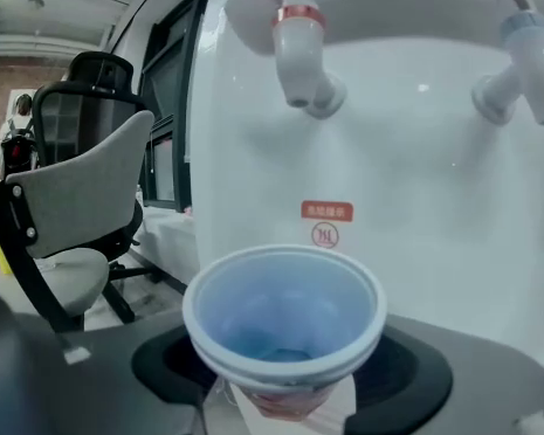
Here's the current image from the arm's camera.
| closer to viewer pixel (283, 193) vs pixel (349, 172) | pixel (349, 172) |
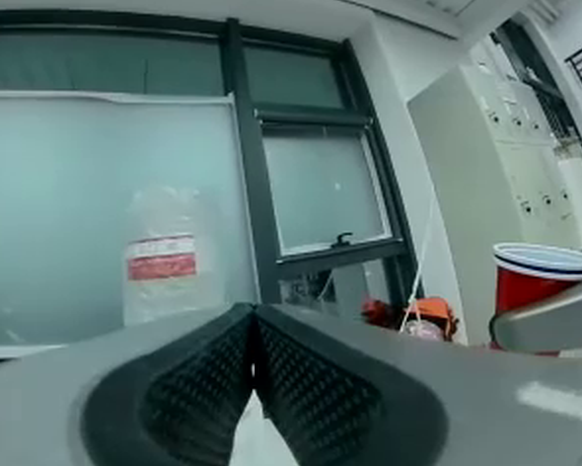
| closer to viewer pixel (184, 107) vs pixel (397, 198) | pixel (184, 107) |
